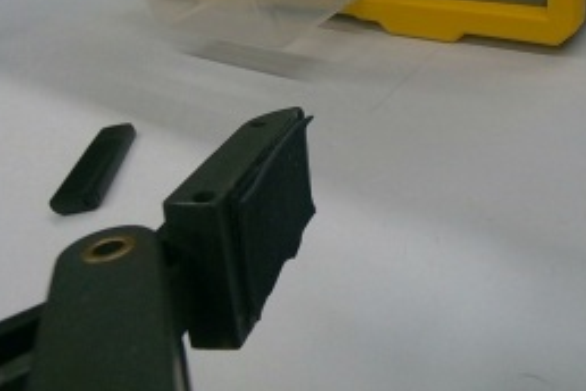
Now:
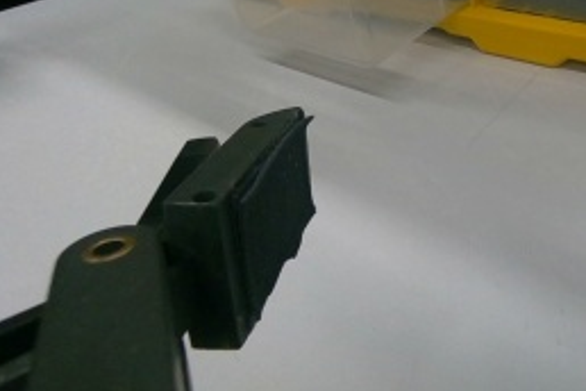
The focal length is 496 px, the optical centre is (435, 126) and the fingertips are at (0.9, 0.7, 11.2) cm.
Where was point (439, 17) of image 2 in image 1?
[344, 2]
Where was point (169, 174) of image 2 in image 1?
[83, 160]
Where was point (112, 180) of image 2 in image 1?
[27, 169]
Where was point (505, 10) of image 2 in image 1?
out of view
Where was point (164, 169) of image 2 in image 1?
[79, 155]
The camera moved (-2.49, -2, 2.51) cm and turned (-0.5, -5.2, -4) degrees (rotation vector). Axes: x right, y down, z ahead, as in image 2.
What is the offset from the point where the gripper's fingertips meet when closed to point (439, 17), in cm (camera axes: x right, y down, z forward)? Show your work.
Match in image 1: (344, 2)
Lens distortion: small
Corrected for the turn = (344, 2) rotated by (0.5, 5.2, 4) degrees = (399, -6)
Parallax in x = 399 - 439 = -40 px
Pixels from centre = 399 - 435 = -36 px
Depth = (focal length * move right - pixels from centre * move ahead) / parallax = (496 * (-2.49) - (-36) * 2.51) / (-40) = (-1235.04 - (-90.36)) / (-40) = -1144.68 / (-40) = 28.6 cm
Right of the camera = (x - centre x) * depth / focal length = (439 - 435) * 28.6 / 496 = 0.2 cm
Down from the camera = (y - centre y) * depth / focal length = (17 - 126) * 28.6 / 496 = -6.3 cm
Offset = (right, down, depth) - fingertips = (0.2, -6.3, 28.6) - (0.9, 0.7, 11.2) = (-0.7, -7.0, 17.4) cm
Between the fingers? no
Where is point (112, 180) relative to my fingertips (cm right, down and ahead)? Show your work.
Match in image 1: (27, 169)
Lens distortion: small
Corrected for the turn = (27, 169) rotated by (0.5, 5.2, 4) degrees = (96, 137)
Parallax in y = 137 - 180 = -43 px
Pixels from centre = 137 - 126 = 11 px
Depth = (focal length * move down - pixels from centre * move ahead) / parallax = (496 * (-2) - 11 * 2.51) / (-43) = (-992 - 27.61) / (-43) = -1019.61 / (-43) = 23.7 cm
Right of the camera ≈ -15.6 cm
Down from the camera ≈ 2.6 cm
Offset = (right, down, depth) - fingertips = (-15.6, 2.6, 23.7) - (0.9, 0.7, 11.2) = (-16.5, 1.9, 12.5) cm
Between the fingers? no
